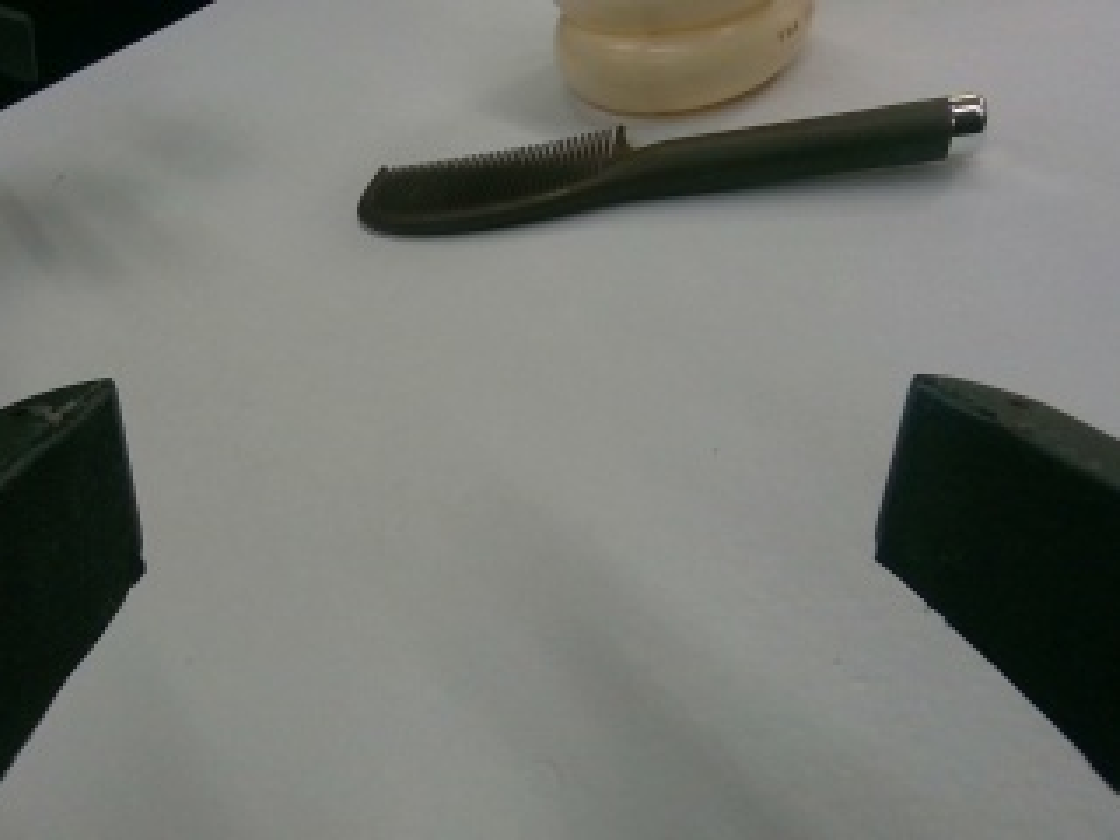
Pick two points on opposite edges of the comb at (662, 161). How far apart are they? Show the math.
Physical size ≈ 21.4 cm
Endpoints: (357, 209), (983, 111)
Size in the image = √((983 − 357)² + (209 − 111)²) = 634 px
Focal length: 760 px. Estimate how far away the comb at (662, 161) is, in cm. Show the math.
Depth = focal length × physical size / size in the image = 760 × 21.4 / 634 = 25.7 cm
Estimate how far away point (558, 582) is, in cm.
17.8
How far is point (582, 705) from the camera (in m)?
0.158
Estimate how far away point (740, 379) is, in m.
0.205
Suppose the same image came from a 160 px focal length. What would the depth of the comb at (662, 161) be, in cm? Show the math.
Depth = focal length × physical size / size in the image = 160 × 21.4 / 634 = 5.4 cm
